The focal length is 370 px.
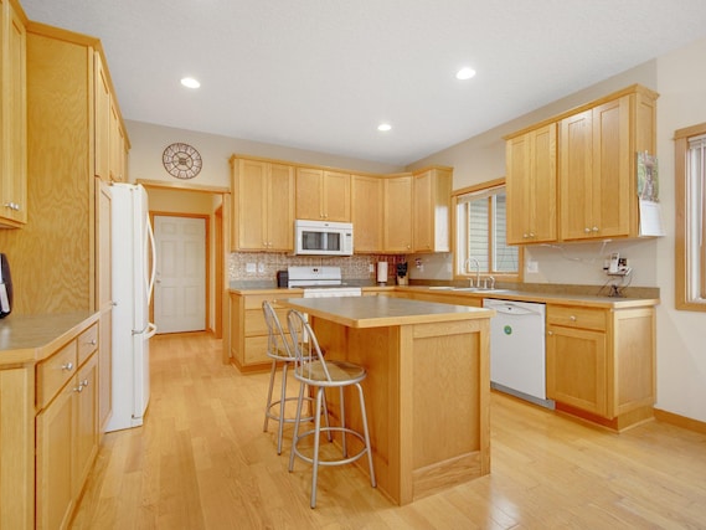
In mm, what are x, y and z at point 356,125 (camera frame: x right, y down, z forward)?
(40, -1554, 4133)

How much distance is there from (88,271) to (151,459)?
1.15 metres

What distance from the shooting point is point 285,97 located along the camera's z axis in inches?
135

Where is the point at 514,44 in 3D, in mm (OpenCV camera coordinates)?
(1125, -1542, 2590)

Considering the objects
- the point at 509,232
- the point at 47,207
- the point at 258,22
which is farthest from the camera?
the point at 509,232

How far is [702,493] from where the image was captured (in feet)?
6.02

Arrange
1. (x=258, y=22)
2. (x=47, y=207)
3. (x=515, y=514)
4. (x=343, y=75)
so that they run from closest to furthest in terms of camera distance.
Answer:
1. (x=515, y=514)
2. (x=47, y=207)
3. (x=258, y=22)
4. (x=343, y=75)

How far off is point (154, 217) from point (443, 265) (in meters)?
4.51

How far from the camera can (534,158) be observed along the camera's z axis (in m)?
3.32

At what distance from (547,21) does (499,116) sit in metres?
1.51

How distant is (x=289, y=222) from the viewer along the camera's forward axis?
455cm

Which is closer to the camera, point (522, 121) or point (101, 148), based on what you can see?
point (101, 148)

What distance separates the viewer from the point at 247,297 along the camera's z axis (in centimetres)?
395

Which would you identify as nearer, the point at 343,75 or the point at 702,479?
the point at 702,479

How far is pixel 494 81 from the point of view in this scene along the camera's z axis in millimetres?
3130

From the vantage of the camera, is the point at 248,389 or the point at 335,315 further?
the point at 248,389

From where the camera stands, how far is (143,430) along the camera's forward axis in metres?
2.56

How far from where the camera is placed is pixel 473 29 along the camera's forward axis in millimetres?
2433

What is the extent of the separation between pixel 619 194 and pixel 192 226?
5825 millimetres

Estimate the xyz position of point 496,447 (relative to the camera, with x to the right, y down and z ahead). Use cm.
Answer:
(89, 113, 230)

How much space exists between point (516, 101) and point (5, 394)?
13.1 ft

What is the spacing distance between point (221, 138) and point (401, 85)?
2323 mm

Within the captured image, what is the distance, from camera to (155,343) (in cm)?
544
